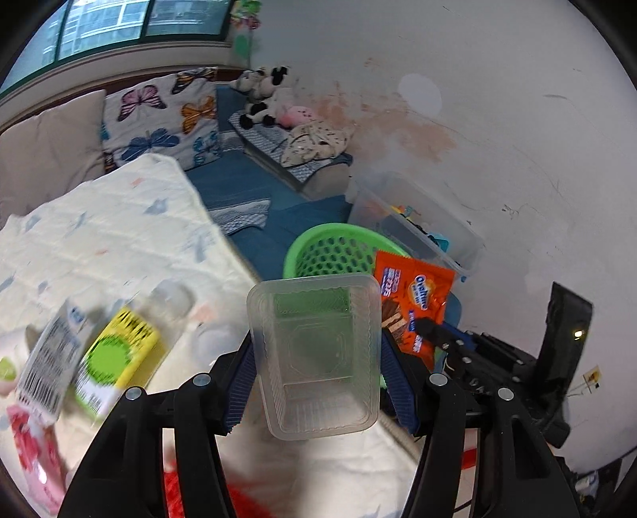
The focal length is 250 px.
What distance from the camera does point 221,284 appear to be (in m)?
0.269

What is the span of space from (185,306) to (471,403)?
25.9cm

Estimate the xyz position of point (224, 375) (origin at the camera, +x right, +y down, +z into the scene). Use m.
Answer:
(-0.034, 0.038, 0.079)

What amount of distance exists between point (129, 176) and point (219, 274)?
1.015 feet

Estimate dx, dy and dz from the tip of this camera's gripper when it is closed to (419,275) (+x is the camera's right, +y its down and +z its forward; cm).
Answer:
(9.4, -3.0, 8.2)

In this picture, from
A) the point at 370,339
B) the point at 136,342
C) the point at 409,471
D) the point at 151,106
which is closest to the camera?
the point at 370,339

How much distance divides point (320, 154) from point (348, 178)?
0.210m

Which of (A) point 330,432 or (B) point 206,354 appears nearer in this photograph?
(A) point 330,432

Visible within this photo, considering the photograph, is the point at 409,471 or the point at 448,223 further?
the point at 448,223

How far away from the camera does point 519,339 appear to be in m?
0.735

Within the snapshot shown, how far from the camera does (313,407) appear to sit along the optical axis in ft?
0.419

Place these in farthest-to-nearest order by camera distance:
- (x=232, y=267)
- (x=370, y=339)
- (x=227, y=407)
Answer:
(x=232, y=267) → (x=370, y=339) → (x=227, y=407)

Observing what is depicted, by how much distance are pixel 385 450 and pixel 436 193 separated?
87.1cm

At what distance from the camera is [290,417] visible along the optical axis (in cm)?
12.4

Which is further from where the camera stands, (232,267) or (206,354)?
(232,267)

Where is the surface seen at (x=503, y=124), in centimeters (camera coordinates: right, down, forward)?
(61.2, -48.3, 51.9)

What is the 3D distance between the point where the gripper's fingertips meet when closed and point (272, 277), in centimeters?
56.5

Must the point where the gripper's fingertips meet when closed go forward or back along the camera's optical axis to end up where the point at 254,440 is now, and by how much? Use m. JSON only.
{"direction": "forward", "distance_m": 0.043}

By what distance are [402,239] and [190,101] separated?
1.026 metres

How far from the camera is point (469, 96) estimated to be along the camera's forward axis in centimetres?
55.4

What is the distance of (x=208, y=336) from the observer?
223 mm

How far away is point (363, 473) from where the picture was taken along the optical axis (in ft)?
0.574

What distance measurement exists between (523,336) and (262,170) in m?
1.390

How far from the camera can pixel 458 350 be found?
0.527 feet

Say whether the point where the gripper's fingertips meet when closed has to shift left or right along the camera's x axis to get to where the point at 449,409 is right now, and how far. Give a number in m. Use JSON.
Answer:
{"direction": "right", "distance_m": 0.041}

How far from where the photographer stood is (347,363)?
12.4 centimetres

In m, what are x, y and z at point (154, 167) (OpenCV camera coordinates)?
(-0.320, -0.203, 0.372)
